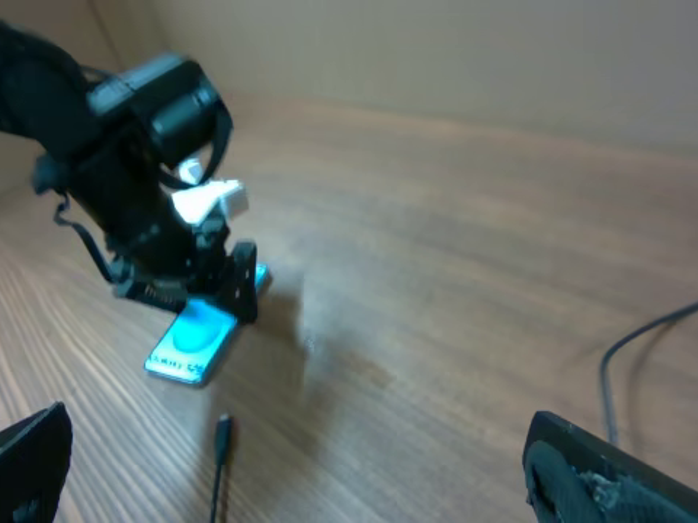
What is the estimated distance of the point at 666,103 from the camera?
0.486 meters

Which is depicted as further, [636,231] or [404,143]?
[404,143]

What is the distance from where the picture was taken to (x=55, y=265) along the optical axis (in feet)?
1.901

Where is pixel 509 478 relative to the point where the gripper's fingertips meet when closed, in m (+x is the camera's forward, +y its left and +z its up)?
(0.209, -0.109, -0.100)

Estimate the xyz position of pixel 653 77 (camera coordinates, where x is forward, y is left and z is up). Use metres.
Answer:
(0.476, -0.287, 0.175)

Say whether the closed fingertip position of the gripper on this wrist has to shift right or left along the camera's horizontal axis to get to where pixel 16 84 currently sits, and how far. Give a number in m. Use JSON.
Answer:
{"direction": "left", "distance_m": 0.171}

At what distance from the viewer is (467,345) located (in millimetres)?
381

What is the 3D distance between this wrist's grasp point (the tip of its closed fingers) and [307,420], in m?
0.276

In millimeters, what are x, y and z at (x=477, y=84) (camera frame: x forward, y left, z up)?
(590, -155, 215)

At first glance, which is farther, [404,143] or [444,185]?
[404,143]

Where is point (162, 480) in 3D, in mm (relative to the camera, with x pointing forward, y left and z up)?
(339, 140, -164)

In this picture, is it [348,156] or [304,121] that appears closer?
[348,156]

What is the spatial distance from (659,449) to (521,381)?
0.084 m

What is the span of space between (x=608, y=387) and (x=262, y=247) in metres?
0.343

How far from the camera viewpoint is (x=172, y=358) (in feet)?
1.350

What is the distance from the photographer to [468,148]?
585mm

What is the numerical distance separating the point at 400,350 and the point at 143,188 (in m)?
0.233

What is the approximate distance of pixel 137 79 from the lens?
0.964 ft

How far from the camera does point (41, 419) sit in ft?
0.260

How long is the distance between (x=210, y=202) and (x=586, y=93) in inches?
16.13

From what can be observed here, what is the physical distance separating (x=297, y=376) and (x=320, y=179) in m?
0.293

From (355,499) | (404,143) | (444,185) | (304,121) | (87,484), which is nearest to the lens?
(355,499)

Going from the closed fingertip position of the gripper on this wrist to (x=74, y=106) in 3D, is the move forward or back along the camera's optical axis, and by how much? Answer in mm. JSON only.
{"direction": "forward", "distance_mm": 168}

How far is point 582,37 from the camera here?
489mm

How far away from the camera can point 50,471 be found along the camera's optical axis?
81mm

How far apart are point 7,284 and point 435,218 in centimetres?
54.1

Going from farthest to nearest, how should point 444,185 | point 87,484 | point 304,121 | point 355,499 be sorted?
point 304,121
point 444,185
point 87,484
point 355,499
